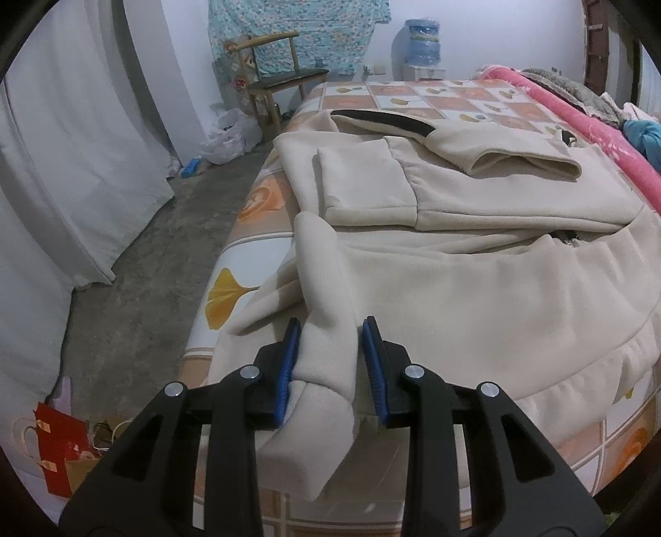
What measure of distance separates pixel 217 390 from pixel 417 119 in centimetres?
27.3

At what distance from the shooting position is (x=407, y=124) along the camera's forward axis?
22.3cm

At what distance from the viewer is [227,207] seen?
42.21 inches

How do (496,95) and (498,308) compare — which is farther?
(496,95)

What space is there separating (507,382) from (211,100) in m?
1.991

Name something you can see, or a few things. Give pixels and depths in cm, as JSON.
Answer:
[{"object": "sleeve", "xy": [326, 289], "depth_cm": 10.8}, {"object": "cream sweatshirt", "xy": [475, 264], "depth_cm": 14.3}, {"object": "checked bedspread", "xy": [434, 95], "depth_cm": 41.0}]

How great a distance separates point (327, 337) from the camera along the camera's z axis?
0.097m

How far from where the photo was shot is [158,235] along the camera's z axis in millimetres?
1037

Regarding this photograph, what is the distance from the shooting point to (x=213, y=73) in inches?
52.45

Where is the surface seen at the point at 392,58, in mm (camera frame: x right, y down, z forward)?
(468, -1580, 1441)

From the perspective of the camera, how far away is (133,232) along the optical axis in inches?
40.32

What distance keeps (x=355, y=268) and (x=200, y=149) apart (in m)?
1.647

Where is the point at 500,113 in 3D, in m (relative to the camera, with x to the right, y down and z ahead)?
(0.318, -0.285, 0.339)

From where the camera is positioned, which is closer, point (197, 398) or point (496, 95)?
point (197, 398)

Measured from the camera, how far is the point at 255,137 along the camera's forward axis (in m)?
1.409

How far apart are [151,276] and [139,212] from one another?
0.430 metres

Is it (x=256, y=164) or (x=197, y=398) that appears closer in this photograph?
(x=197, y=398)

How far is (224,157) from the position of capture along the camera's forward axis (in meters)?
1.335
